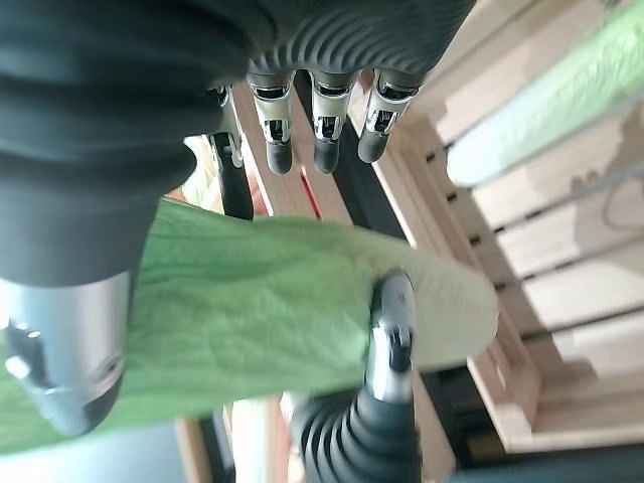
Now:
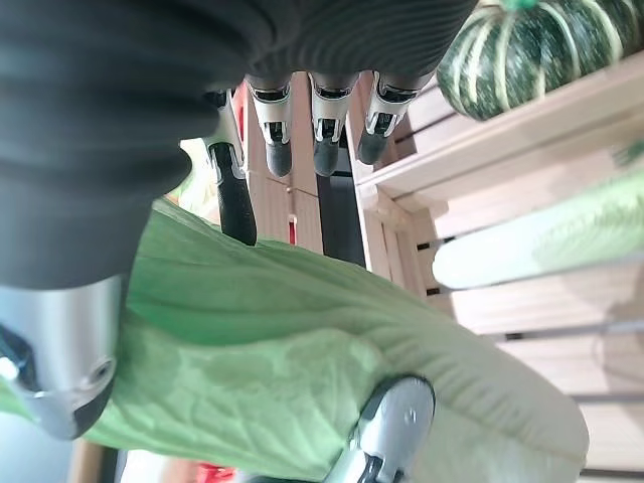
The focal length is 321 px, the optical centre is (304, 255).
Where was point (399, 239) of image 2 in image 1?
[407, 158]
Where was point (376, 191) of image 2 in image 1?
hidden
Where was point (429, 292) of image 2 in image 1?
[449, 198]
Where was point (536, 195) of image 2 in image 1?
[532, 63]
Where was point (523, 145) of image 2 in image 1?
[507, 15]
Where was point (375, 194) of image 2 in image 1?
hidden
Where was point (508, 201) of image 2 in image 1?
[505, 80]
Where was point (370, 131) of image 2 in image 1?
on the gripper
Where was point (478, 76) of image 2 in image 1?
out of view
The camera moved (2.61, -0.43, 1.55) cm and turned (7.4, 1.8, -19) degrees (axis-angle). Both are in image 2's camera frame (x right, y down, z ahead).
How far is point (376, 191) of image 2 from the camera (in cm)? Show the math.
Same point in image 1: hidden, so can't triangulate
Depth by eye ≈ 47.6 cm
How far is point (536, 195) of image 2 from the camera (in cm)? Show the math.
Same point in image 1: (532, 63)
Lens distortion: small
With the camera's turn undone = (532, 63) rotated by (-7.4, -1.8, 19) degrees = (546, 193)
Shift in x = 546 − 536 = 10 px
Pixels from centre = 546 − 304 = 242 px
Depth = (focal length × move right − pixels from centre × move ahead) / shift = (321 × 2.61 − 242 × 1.55) / 10 = (837.81 − 375.1) / 10 = 462.71 / 10 = 46.3 cm
